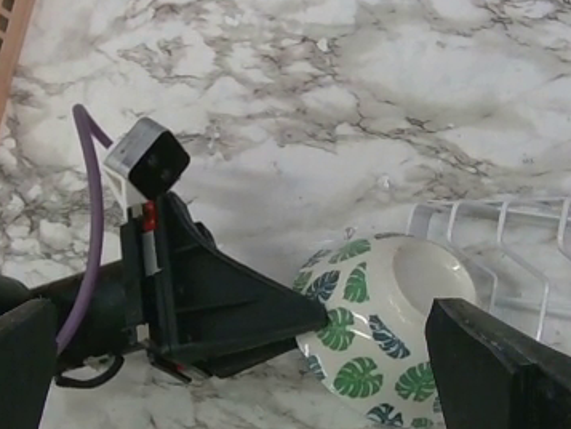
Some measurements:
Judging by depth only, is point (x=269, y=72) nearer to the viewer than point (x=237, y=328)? no
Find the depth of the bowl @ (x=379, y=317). The camera is 31.8 cm from the bowl @ (x=379, y=317).
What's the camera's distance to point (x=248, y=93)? Looks like 51.1 cm.
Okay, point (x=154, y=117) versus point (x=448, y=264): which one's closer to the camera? Point (x=448, y=264) is closer.
